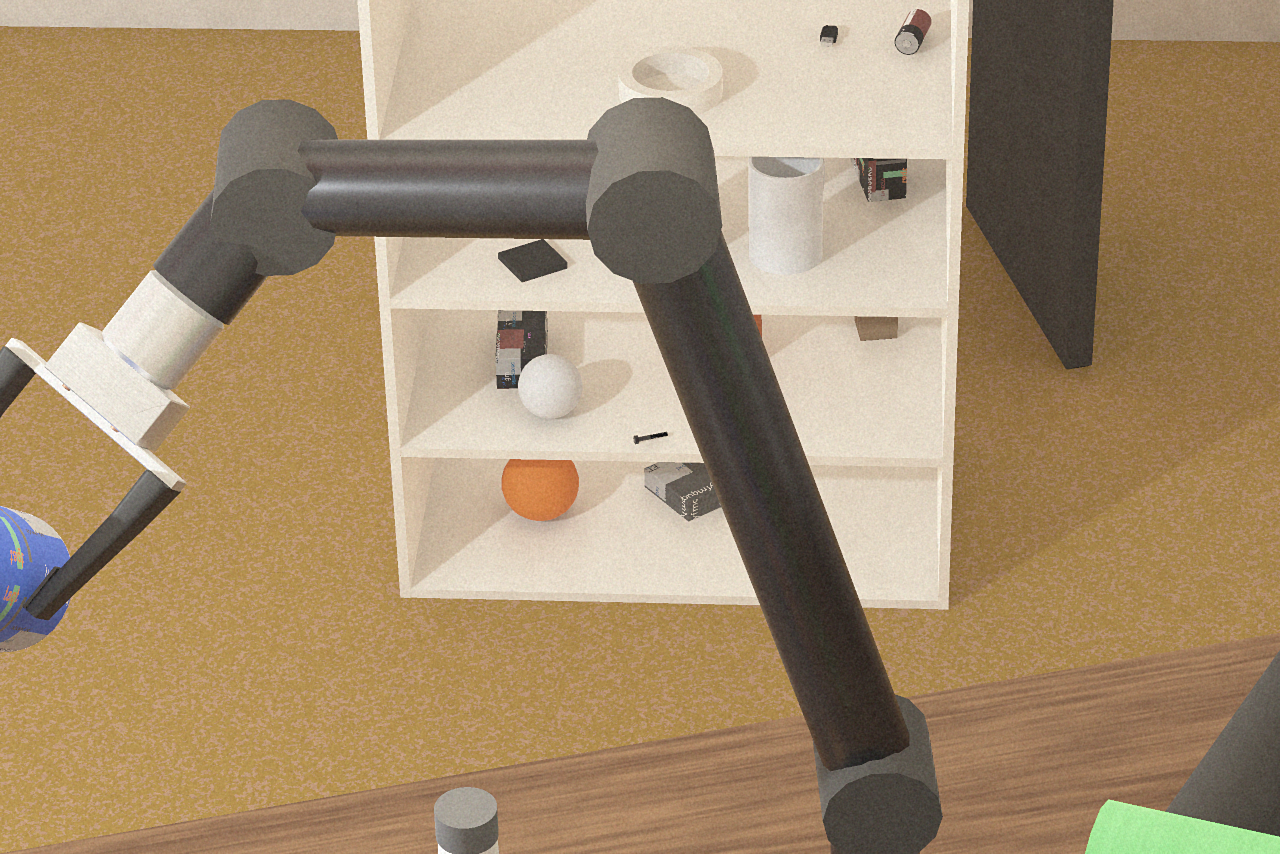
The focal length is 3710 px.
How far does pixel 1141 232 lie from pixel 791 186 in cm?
93.6

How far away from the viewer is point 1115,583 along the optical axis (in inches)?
154.19

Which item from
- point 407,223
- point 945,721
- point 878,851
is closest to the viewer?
point 407,223

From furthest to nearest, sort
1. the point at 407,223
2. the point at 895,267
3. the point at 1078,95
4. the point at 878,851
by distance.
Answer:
the point at 1078,95 → the point at 895,267 → the point at 878,851 → the point at 407,223

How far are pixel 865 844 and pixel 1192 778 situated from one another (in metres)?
0.470

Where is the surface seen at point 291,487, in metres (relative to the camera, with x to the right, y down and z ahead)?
(-0.384, 0.067, 4.089)

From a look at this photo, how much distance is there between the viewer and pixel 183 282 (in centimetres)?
185.5

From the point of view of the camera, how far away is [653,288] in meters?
1.784

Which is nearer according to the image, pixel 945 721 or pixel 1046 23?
pixel 945 721

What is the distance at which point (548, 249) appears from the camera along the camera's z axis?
148.14 inches

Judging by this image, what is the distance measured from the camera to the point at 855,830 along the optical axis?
1967mm

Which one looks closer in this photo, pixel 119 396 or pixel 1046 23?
pixel 119 396

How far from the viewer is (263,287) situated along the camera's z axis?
442.6cm

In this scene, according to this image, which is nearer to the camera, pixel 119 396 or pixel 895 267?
pixel 119 396

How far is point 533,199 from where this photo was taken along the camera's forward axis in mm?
1780

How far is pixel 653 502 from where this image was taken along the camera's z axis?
158.81 inches

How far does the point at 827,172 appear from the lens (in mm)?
3891

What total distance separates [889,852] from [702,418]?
29.2 centimetres

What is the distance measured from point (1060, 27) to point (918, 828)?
222.2 centimetres

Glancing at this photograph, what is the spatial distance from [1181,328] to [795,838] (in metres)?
2.221

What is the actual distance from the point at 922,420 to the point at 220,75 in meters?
1.395

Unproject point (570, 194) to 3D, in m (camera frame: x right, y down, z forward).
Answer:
(-0.033, -0.111, 1.770)

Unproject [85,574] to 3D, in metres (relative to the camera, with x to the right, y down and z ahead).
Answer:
(-0.279, 0.074, 1.869)
